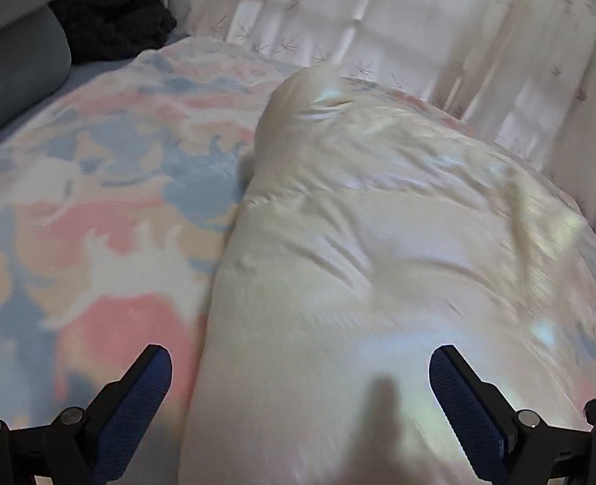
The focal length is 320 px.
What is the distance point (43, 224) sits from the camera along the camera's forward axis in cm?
23.8

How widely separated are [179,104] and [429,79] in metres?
0.869

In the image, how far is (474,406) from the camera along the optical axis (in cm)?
7.5

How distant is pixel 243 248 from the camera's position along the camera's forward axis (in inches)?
8.25

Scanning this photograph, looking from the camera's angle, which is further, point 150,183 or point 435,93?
point 435,93

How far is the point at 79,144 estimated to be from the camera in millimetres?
324

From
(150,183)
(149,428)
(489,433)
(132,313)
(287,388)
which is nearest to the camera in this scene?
(489,433)

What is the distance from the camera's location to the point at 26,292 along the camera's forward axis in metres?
0.191

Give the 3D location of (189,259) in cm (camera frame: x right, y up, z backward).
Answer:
(-9.5, -1.4, -27.3)

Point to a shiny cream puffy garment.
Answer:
[378,239]

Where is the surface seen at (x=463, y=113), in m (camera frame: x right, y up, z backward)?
(0.593, 0.472, -0.999)

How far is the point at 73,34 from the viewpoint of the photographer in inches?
19.84

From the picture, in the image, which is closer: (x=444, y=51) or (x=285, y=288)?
(x=285, y=288)

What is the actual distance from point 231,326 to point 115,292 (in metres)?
0.123

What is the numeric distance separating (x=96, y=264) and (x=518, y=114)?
1.316 m

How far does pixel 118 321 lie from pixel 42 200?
0.555 ft

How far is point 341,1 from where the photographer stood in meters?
0.805

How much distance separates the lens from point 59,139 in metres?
0.319
